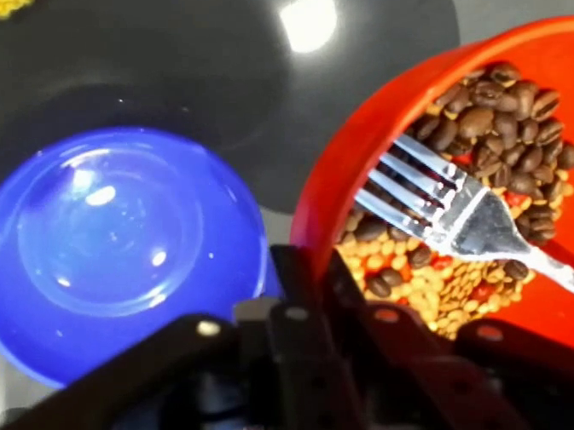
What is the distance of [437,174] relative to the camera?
0.20 m

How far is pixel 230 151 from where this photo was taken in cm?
33.1

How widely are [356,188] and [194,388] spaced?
6.9 cm

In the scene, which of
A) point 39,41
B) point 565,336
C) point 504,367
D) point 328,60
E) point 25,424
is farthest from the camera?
point 328,60

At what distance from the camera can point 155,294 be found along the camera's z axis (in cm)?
33.9

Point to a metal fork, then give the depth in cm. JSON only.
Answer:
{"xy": [490, 231], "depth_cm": 20.2}

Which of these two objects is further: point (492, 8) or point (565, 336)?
point (492, 8)

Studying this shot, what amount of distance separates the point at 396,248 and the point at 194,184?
13.6 centimetres

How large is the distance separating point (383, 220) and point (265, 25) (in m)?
0.15

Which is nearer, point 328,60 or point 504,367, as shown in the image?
point 504,367

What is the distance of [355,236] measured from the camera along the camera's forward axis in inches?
7.98

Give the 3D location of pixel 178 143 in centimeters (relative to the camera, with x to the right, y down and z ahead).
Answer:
(-5.0, -3.3, 28.4)

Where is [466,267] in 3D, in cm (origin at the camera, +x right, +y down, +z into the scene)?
(6.0, 1.8, 22.4)

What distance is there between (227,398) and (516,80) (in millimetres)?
140

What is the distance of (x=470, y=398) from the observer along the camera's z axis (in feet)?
0.33

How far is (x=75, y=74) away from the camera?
0.941 feet

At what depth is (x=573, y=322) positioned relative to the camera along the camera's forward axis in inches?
9.16

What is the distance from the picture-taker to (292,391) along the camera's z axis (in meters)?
0.10
